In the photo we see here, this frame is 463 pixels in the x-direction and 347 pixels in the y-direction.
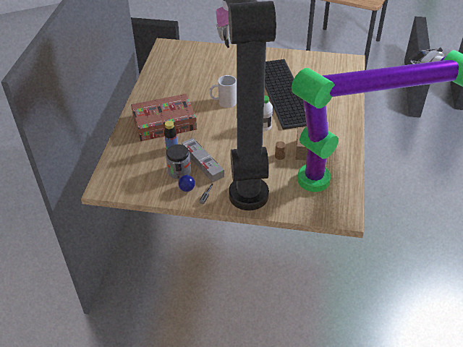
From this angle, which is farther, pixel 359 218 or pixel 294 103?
pixel 294 103

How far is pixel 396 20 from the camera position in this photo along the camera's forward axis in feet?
13.580

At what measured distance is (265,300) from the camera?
2.514 meters

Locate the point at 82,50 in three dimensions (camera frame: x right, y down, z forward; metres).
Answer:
(-0.542, -0.449, 2.101)

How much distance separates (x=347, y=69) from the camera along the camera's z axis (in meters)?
2.445

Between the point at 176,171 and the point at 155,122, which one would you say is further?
the point at 155,122

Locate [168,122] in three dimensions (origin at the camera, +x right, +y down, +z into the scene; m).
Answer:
(-0.218, -0.178, 2.013)

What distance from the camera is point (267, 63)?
2.452 metres

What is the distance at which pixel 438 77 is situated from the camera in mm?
1721

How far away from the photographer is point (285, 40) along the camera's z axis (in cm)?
397.3

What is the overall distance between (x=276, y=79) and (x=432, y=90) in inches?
62.53

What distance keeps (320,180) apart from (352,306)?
2.665 feet

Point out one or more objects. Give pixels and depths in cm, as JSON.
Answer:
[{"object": "cylinder", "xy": [280, 150], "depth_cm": 202.7}, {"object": "keyboard", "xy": [283, 95], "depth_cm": 229.2}]

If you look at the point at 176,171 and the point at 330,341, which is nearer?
the point at 176,171

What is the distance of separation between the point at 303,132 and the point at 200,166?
0.400 m

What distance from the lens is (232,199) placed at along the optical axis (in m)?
1.889

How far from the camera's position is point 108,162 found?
6.753 ft

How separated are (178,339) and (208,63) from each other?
117.3 centimetres
